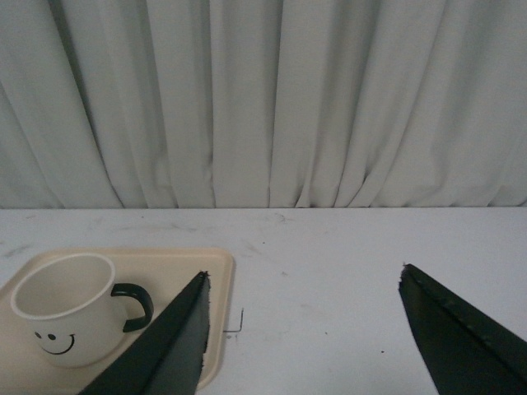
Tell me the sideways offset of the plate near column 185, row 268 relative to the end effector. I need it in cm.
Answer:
12.5 cm to the left
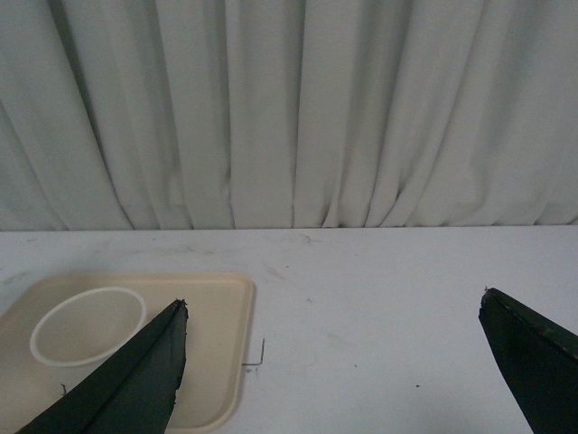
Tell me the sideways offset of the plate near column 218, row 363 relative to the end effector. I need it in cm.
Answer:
8.6 cm to the left
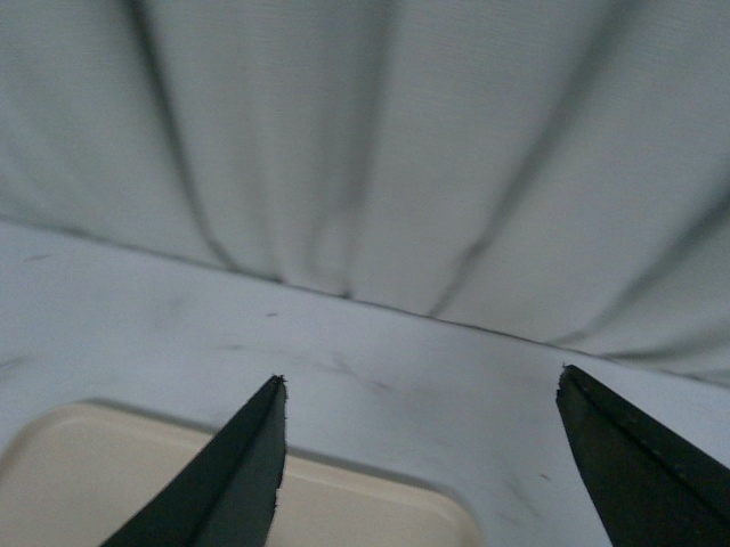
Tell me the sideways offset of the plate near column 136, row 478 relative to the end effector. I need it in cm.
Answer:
15.4 cm to the left
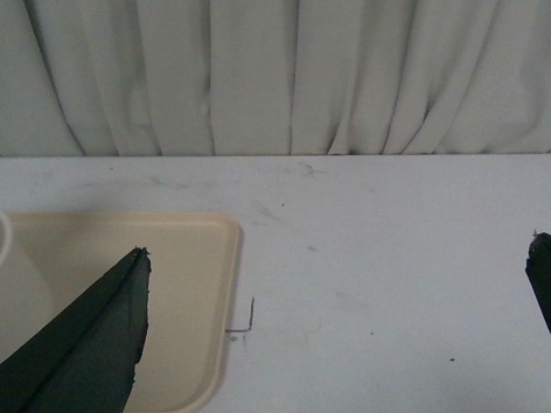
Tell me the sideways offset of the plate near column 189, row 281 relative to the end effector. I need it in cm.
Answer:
9.6 cm to the left
